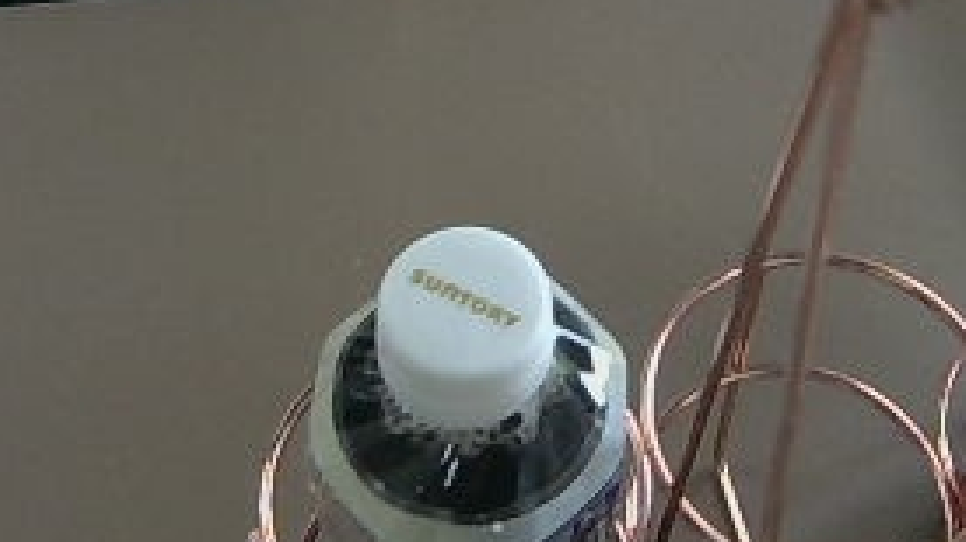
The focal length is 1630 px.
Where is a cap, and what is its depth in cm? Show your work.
Location: (467, 333)
Edge pixels: (463, 229), (463, 428)
Size in the image = 428 - 229 = 199 px
Real size ≈ 3.3 cm
Depth = focal length * real size / size in the image = 1630 * 3.3 / 199 = 27.0 cm
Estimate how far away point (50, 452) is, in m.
0.48
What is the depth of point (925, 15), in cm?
60.7
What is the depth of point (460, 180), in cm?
54.9
